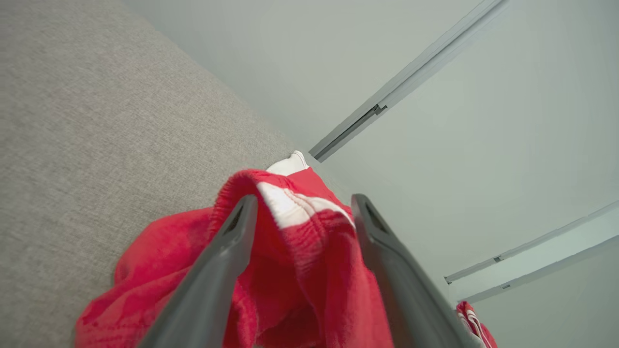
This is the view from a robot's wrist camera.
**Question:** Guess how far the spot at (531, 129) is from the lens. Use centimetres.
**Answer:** Approx. 68.7cm

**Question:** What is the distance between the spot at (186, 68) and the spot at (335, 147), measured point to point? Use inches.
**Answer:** Approx. 20.4in

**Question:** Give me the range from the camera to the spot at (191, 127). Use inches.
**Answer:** Approx. 8.3in

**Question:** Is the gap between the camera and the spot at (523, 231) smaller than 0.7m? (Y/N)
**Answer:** N

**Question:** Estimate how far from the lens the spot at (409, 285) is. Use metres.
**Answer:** Approx. 0.064m

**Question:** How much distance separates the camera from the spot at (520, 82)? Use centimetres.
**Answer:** Approx. 60.7cm

